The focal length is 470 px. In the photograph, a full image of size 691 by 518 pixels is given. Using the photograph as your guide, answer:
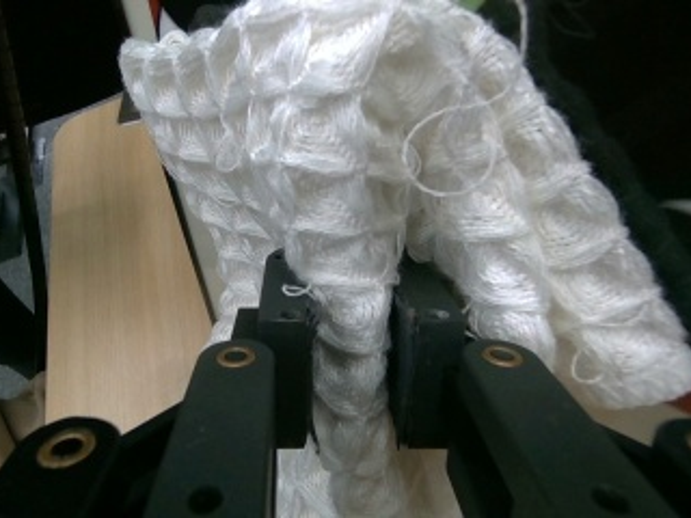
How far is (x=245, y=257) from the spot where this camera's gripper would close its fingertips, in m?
0.025

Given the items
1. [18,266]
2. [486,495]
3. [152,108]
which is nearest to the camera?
[486,495]

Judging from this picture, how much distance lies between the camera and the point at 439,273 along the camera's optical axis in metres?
0.093

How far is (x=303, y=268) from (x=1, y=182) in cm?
160.5

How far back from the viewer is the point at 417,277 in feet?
0.298

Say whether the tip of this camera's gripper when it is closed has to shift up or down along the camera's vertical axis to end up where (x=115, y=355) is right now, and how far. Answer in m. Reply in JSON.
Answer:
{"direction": "down", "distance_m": 0.051}

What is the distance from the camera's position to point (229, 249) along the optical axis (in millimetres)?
116

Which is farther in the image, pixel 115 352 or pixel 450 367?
pixel 115 352

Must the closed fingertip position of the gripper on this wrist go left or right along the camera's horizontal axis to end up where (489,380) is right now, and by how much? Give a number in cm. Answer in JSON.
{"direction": "right", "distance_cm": 2.2}

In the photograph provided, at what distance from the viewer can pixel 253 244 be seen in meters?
0.108

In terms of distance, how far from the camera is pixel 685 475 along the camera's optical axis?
5.7cm

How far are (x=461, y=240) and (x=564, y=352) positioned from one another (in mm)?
30

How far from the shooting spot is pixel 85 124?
1.242 ft

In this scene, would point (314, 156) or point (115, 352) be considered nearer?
point (314, 156)

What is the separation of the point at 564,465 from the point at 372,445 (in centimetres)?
4.3

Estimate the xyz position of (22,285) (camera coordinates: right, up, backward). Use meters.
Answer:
(-0.819, -0.068, -1.110)

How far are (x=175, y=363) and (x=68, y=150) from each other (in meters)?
0.226

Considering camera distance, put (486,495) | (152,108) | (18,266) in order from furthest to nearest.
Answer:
(18,266) → (152,108) → (486,495)

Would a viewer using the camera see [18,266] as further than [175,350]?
Yes

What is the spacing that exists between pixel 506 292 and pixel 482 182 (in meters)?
0.020

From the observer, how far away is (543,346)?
0.085 meters

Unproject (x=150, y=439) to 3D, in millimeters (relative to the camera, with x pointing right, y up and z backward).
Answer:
(-28, -25, -63)

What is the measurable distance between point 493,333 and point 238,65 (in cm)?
6.5

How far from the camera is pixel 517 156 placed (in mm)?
85

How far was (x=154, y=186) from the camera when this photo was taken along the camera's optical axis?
334 mm

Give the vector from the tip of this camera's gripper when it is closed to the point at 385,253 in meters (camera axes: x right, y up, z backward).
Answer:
(0.009, 0.009, 0.027)

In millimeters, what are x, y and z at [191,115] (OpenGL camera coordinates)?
(-31, 29, -91)
